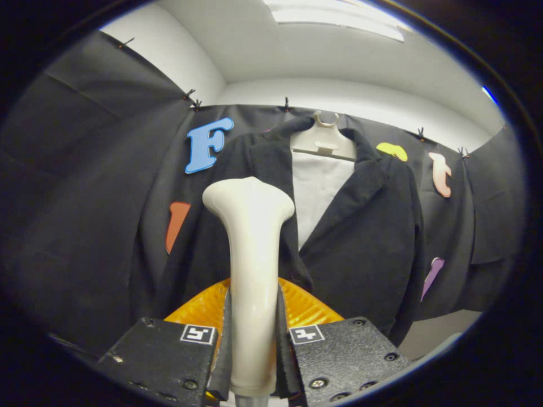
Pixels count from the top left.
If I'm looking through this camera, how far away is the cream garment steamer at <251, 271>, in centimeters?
About 11.1 cm.
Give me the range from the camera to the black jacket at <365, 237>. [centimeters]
About 22.7 cm.
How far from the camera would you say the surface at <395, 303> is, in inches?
About 6.9 in.
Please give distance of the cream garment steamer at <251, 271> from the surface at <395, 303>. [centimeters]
About 22.4 cm.
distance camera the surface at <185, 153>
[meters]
About 0.885 m.
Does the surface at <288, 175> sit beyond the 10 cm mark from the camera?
Yes.
